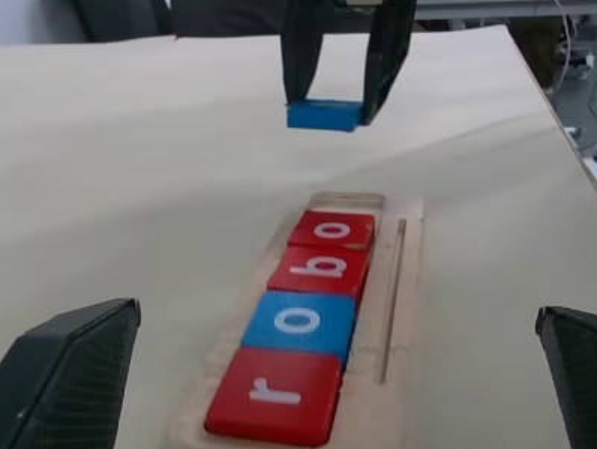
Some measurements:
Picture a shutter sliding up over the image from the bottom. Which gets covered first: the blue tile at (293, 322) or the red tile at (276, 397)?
the red tile
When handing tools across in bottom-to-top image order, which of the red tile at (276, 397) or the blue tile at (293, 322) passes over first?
the red tile
